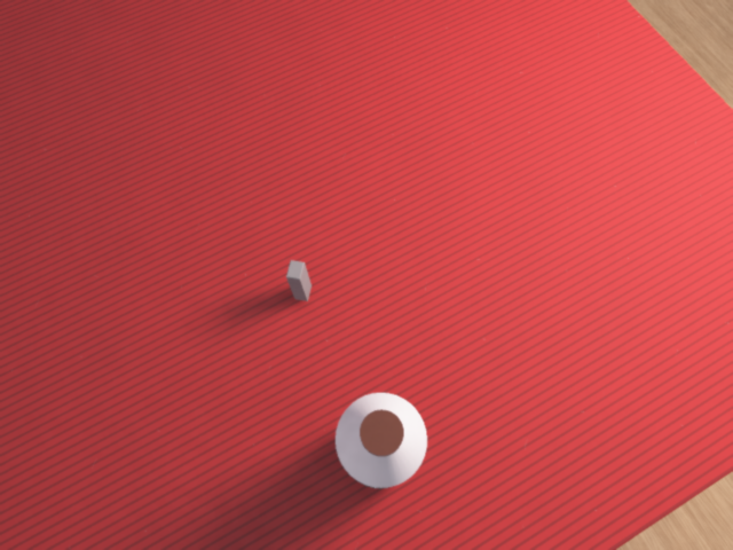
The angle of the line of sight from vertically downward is 21 deg.
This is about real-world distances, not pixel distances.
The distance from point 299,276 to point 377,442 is 0.20 m.
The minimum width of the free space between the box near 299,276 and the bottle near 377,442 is 0.13 m.
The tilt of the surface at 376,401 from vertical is 32 deg.
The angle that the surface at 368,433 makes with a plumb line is 90 deg.
